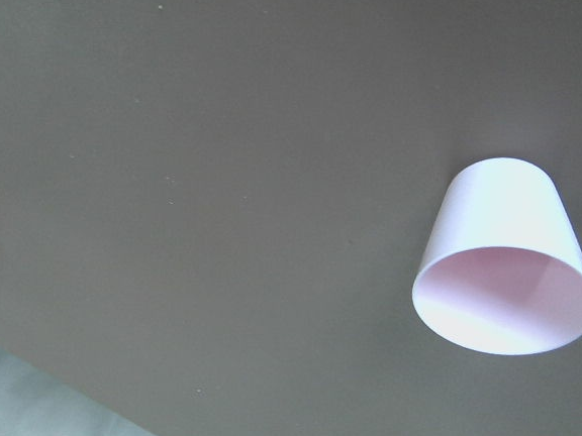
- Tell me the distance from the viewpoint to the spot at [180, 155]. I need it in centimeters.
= 32.9
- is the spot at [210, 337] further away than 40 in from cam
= no
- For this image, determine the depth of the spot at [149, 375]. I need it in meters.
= 0.601
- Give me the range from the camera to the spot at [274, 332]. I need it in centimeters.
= 44.0
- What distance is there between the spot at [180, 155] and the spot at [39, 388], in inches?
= 45.4
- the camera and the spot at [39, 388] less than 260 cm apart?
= yes
